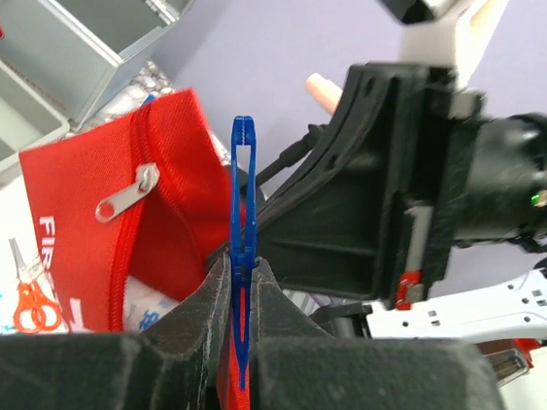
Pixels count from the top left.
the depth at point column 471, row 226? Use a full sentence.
The z-distance from the camera to point column 471, row 226 is 6.5 inches.
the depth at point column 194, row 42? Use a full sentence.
The z-distance from the camera to point column 194, row 42 is 25.4 inches.
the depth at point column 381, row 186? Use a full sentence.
The z-distance from the camera to point column 381, row 186 is 6.3 inches.
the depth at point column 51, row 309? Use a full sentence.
The z-distance from the camera to point column 51, row 309 is 12.9 inches.
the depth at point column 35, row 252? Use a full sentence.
The z-distance from the camera to point column 35, row 252 is 13.5 inches.
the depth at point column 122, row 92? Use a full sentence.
The z-distance from the camera to point column 122, row 92 is 21.2 inches.
